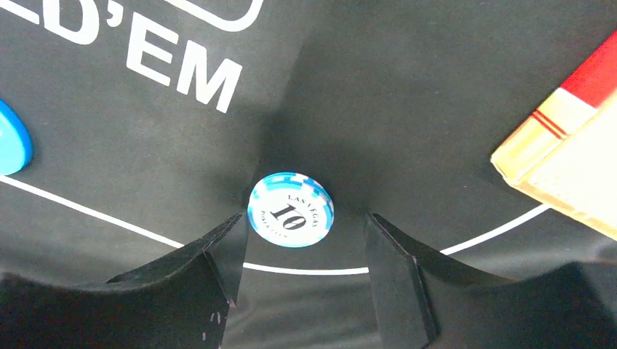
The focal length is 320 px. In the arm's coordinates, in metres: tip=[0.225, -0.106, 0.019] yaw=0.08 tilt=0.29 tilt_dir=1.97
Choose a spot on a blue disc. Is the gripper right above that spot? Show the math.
Blue disc: pixel (16, 142)
Spot straight below the gripper: (305, 218)
Gap right in the image: about -0.134 m
Gap up in the image: about 0.032 m
Image right, in the arm's axes = (cos(yaw), sin(yaw)) = (cos(0.08), sin(0.08)) = (0.997, 0.080)
Image up, in the arm's axes = (-sin(yaw), cos(yaw)) = (-0.080, 0.997)
Move = gap right * image right + gap up * image up = -0.134 * (0.997, 0.080) + 0.032 * (-0.080, 0.997) = (-0.136, 0.021) m
Goal = tip + move = (0.225, -0.106) + (-0.136, 0.021) = (0.089, -0.085) m
Length of the move = sqrt((-0.136)^2 + 0.021^2) = 0.138 m
Lined up (within 0.02 m)? 0.138 >= 0.02, so no
